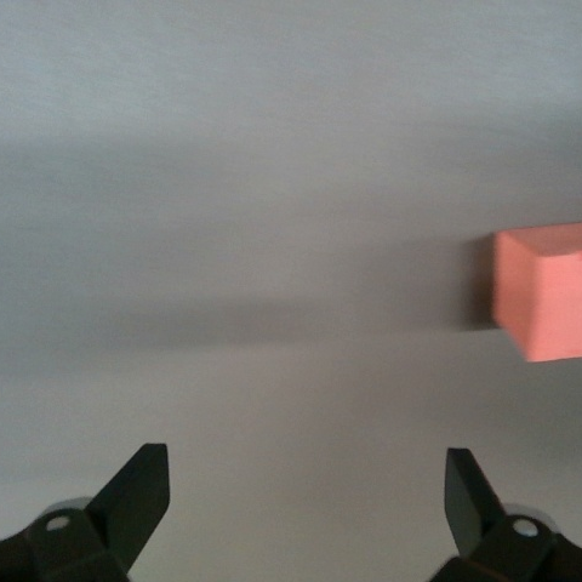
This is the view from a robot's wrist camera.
Tell the distance of the fingers tips to the orange block. No need to be exact.
6 in.
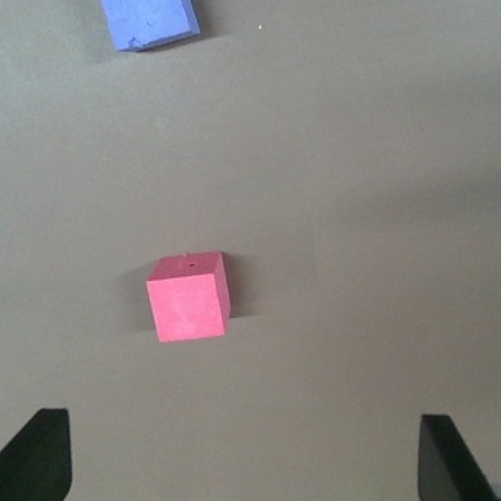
Tell the distance of the fingers tips to the red-pink cube. No need to be exact.
14 in.
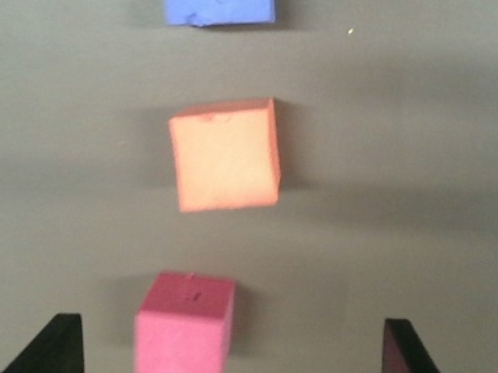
Tell the distance of the fingers tips to the orange block. No need to be exact.
7 in.
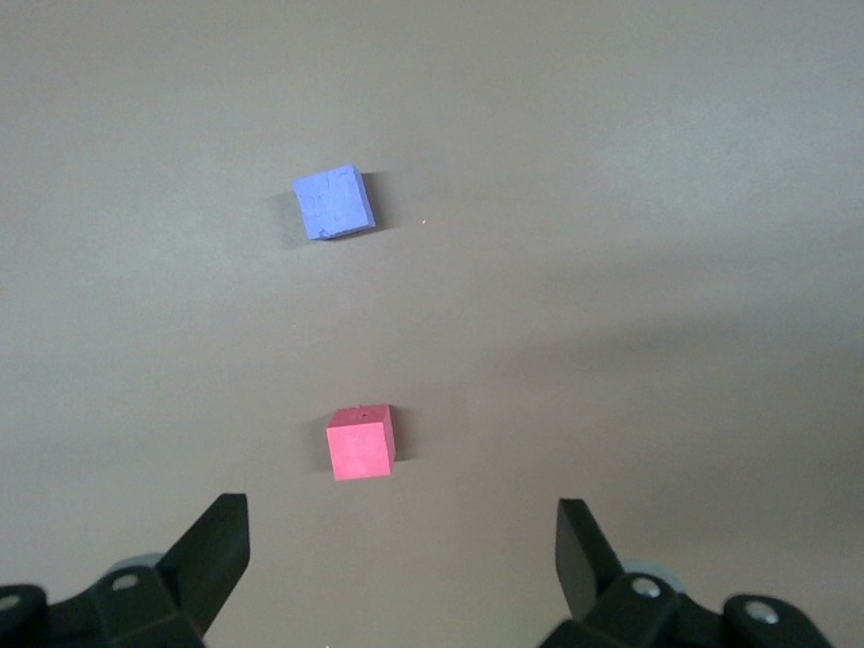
Tell the distance of the fingers tips to the purple-blue cube @ [334, 201]. No need to be exact.
16 in.
